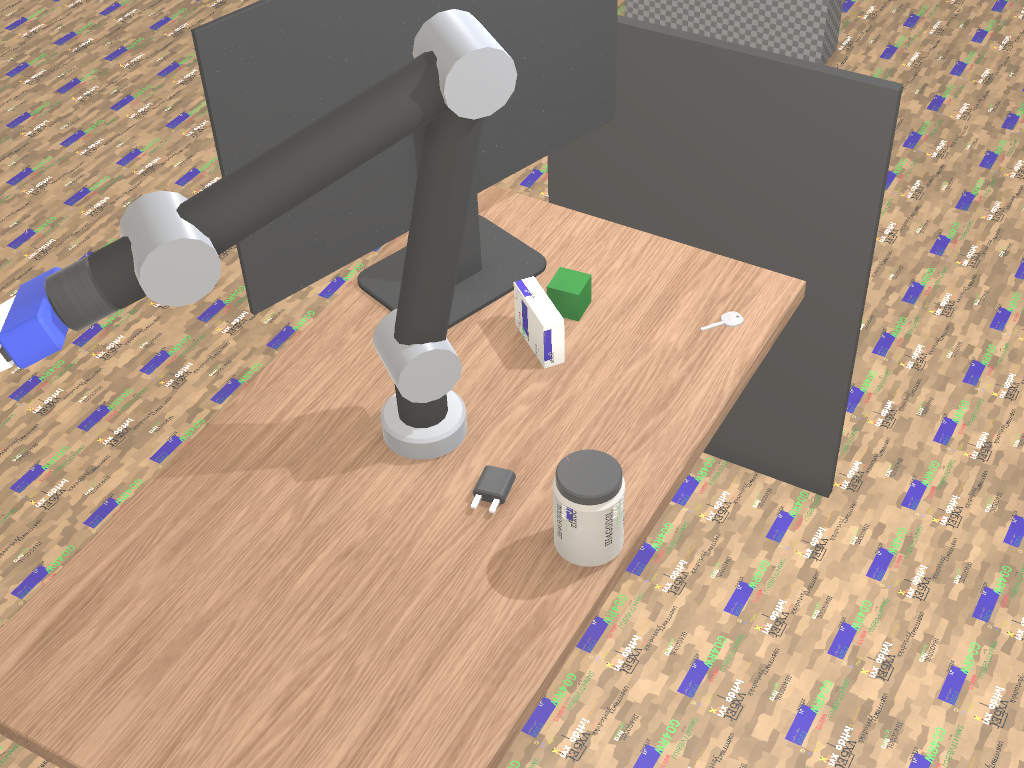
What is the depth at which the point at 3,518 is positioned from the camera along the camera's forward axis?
257.4 centimetres

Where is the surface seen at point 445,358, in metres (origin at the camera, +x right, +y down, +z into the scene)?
(-0.074, -0.029, 1.585)

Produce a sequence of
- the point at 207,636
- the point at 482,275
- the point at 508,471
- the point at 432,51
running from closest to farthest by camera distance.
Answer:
the point at 432,51 < the point at 207,636 < the point at 508,471 < the point at 482,275

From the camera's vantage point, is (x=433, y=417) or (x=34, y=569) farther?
(x=34, y=569)

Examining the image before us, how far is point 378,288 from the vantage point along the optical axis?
1894 mm

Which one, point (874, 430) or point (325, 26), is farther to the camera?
point (874, 430)

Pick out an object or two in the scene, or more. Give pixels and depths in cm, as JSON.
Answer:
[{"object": "plug", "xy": [493, 486], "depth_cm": 161.3}, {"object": "jar", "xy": [588, 508], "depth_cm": 147.7}]

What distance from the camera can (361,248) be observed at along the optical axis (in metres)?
1.773

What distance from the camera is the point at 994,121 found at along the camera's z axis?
3.404 m

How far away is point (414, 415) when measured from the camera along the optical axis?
1648 millimetres

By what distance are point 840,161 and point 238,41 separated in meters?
0.978

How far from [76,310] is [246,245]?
337 mm

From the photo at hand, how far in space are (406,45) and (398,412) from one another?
43.0cm

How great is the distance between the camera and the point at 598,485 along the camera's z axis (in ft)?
4.845

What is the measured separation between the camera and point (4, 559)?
250.3 centimetres

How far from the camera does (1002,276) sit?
297.7 cm

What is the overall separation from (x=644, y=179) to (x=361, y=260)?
966 millimetres

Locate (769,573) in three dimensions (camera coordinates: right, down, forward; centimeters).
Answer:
(44.0, 32.4, 241.9)
